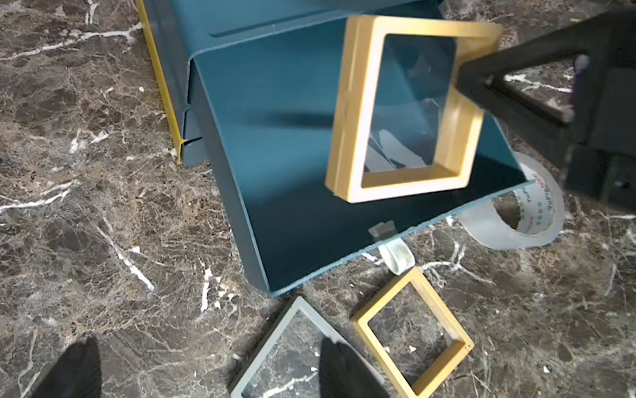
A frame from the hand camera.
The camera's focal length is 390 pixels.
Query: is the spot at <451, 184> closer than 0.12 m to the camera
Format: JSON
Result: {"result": false}
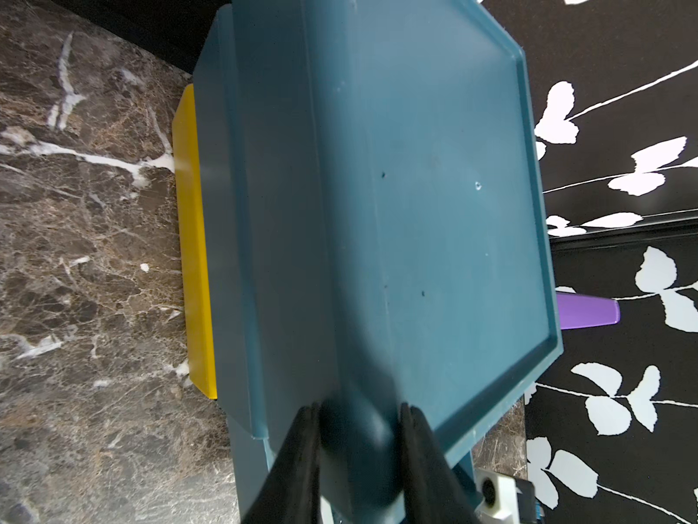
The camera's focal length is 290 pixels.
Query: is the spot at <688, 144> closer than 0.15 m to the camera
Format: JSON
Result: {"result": false}
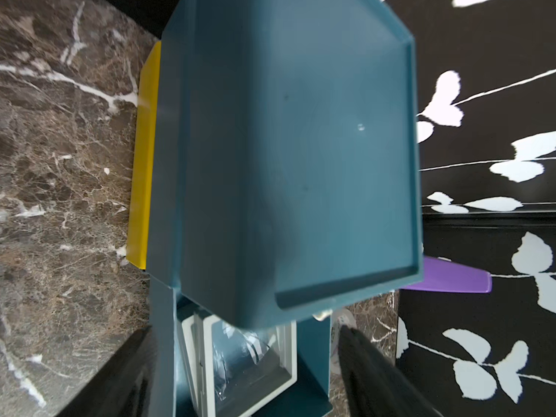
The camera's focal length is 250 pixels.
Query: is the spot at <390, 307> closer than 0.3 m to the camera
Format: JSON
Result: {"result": false}
